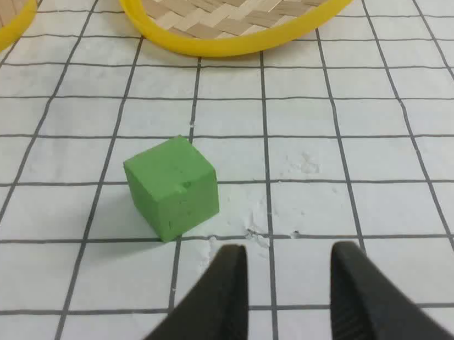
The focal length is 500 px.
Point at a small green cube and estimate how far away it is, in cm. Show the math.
Location: (170, 174)
Edges: (151, 148), (197, 225)
Apparent size = √((197 − 151)² + (225 − 148)²) = 90 px
Actual size ≈ 4.6 cm
Depth = focal length × actual size / apparent size = 500 × 4.6 / 90 = 25.6 cm
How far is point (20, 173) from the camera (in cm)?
29.1
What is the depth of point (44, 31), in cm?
40.6
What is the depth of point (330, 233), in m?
0.27
